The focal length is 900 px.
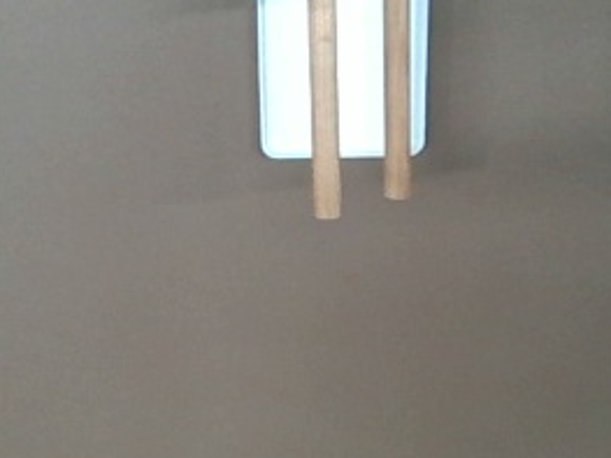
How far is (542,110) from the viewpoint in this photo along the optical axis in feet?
1.949

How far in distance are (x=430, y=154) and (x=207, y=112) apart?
150mm

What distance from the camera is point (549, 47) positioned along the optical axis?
58.1 centimetres

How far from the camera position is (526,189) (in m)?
0.611

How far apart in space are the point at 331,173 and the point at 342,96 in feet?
0.407

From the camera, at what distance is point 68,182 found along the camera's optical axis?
605 millimetres

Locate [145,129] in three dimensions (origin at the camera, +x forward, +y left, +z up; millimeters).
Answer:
(594, 107, 67)

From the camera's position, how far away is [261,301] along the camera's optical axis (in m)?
0.635

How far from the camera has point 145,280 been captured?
0.630 metres

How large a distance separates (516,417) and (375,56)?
289 millimetres

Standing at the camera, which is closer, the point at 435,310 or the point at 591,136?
the point at 591,136

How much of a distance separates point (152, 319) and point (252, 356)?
0.077 meters

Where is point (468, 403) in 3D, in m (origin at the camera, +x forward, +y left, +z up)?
(0.664, -0.117, -0.126)

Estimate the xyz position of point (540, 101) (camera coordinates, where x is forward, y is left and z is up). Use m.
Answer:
(0.592, -0.151, 0.083)

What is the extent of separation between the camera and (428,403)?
66.4 centimetres

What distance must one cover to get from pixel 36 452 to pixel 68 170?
22.5 cm

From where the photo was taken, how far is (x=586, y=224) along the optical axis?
620mm

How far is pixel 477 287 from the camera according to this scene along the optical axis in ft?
2.081

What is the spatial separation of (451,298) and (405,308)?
0.108 ft

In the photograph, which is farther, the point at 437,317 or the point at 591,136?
the point at 437,317

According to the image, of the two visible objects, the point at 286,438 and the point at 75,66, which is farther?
the point at 286,438
